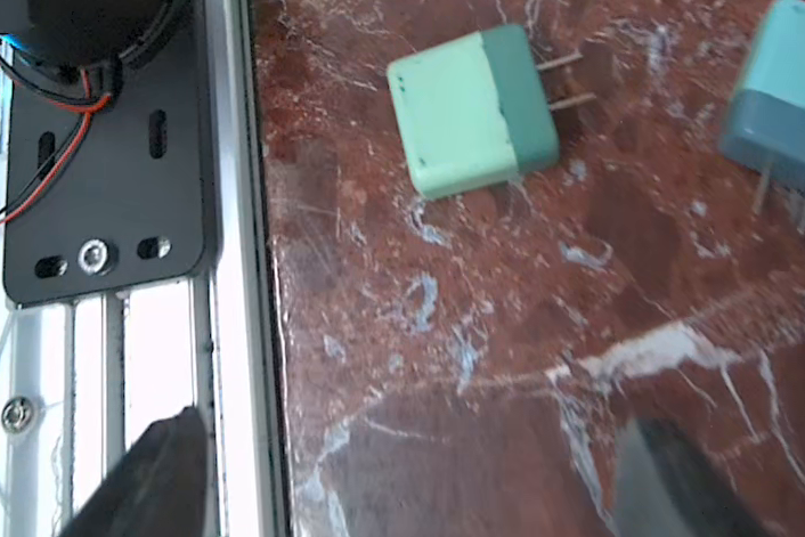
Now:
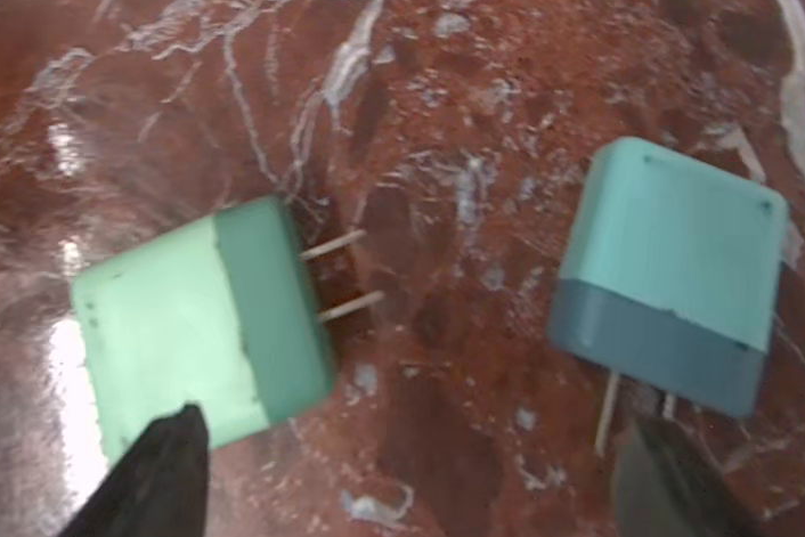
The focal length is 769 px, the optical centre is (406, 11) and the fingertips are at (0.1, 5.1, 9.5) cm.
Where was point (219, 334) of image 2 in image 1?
[484, 101]
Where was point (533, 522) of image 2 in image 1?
[703, 279]
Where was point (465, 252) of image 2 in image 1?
[654, 90]
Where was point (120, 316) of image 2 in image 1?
[419, 85]
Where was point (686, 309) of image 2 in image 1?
out of view
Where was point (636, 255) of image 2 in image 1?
[787, 71]
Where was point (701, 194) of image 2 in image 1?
out of view
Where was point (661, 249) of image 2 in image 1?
out of view
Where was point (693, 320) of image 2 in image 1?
out of view
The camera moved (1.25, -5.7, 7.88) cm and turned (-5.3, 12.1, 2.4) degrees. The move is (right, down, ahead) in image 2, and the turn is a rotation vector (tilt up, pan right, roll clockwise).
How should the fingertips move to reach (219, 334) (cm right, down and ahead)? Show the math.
Match in image 1: (484, 101)
Lens distortion: small
With the camera's turn undone = (484, 101) rotated by (5.3, -12.1, -2.4) degrees = (323, 29)
Shift in y = 29 - 334 = -305 px
Pixels from centre = 29 - 11 = 18 px
Depth = (focal length · move down - pixels from centre · move ahead) / shift = (769 · (-5.7) - 18 · 7.88) / (-305) = (-4383.3 - 141.84) / (-305) = -4525.14 / (-305) = 14.8 cm
Right of the camera ≈ -3.6 cm
Down from the camera ≈ 5.8 cm
Offset = (right, down, depth) - fingertips = (-3.6, 5.8, 14.8) - (0.1, 5.1, 9.5) = (-3.7, 0.7, 5.3) cm
Between the fingers? no
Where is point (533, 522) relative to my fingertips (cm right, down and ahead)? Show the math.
Match in image 1: (703, 279)
Lens distortion: small
With the camera's turn undone = (703, 279) rotated by (5.3, -12.1, -2.4) degrees = (531, 181)
Shift in y = 181 - 522 = -341 px
Pixels from centre = 181 - 11 = 170 px
Depth = (focal length · move down - pixels from centre · move ahead) / shift = (769 · (-5.7) - 170 · 7.88) / (-341) = (-4383.3 - 1339.6) / (-341) = -5722.9 / (-341) = 16.8 cm
Right of the camera ≈ 2.8 cm
Down from the camera ≈ 10.4 cm
Offset = (right, down, depth) - fingertips = (2.8, 10.4, 16.8) - (0.1, 5.1, 9.5) = (2.7, 5.3, 7.3) cm
Between the fingers? no
